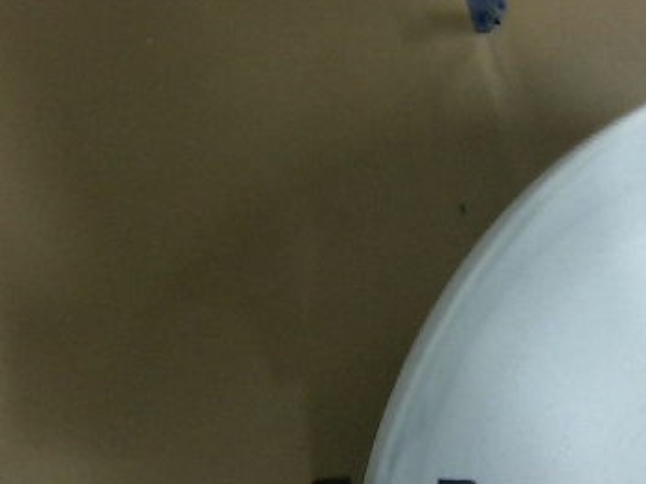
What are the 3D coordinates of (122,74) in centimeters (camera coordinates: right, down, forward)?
(-4.2, -3.5, 17.9)

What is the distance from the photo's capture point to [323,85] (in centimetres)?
19.4

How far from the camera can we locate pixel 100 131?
17.9 centimetres

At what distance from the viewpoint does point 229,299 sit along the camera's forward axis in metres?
0.192

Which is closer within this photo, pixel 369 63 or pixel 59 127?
pixel 59 127

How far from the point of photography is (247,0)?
0.186 m

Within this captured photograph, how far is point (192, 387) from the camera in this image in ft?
0.629

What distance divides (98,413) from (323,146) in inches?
3.04

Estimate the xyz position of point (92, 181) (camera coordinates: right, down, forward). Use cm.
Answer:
(-4.9, -1.3, 18.0)

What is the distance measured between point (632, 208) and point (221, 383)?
10.1cm

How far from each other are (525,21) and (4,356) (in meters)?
0.144

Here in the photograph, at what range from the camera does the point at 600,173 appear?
0.187 m

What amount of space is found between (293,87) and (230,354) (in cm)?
6.2

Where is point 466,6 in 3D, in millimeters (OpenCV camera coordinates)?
(35, -57, 204)

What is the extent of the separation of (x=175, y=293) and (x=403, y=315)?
56mm

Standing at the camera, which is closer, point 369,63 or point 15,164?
point 15,164

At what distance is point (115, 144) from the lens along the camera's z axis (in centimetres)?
18.1

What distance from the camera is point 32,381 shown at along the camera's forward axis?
7.10 inches

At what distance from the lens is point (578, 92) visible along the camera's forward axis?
0.711ft

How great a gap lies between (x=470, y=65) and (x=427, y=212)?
37mm
